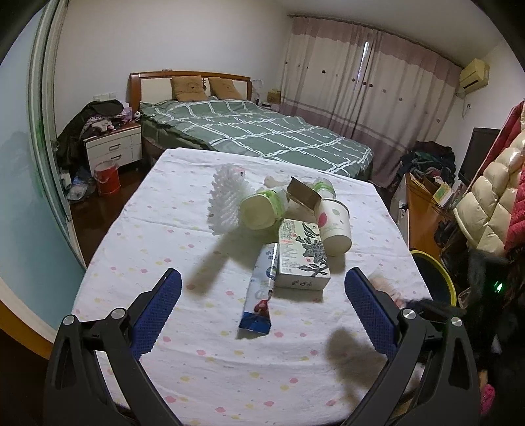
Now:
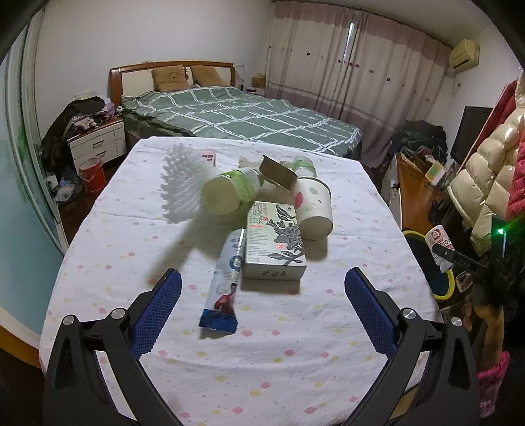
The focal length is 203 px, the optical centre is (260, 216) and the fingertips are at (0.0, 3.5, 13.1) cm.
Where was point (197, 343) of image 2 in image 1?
[234, 343]
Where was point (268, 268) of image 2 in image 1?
[298, 278]
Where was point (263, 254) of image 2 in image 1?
[294, 266]
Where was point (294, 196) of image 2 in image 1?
[318, 216]
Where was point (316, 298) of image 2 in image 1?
[336, 306]
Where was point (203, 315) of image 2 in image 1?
[244, 317]
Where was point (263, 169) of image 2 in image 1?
[290, 189]
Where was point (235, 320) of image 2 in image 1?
[269, 323]
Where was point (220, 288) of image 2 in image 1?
[259, 294]
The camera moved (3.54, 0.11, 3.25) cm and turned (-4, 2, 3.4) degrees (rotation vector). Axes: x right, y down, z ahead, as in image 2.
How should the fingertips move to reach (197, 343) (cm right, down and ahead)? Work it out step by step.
In image 1: (234, 343)
Lens distortion: too large to triangulate
Estimated depth: about 16.5 cm
Right of the camera: about -6.3 cm
Down from the camera: about 12.7 cm
From the fingertips = (right, down, depth) - fingertips = (-6.3, 12.7, 16.5) - (0.0, 3.5, 13.1) = (-6.3, 9.2, 3.4) cm
If I closed now, would that point be between the fingertips? no
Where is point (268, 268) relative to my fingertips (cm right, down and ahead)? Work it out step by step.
In image 1: (298, 278)
Lens distortion: too large to triangulate
Estimated depth: about 22.5 cm
Right of the camera: about 0.9 cm
Down from the camera: about 6.0 cm
From the fingertips = (right, down, depth) - fingertips = (0.9, 6.0, 22.5) - (0.0, 3.5, 13.1) = (0.9, 2.5, 9.4) cm
If I closed now, would that point be between the fingertips? no
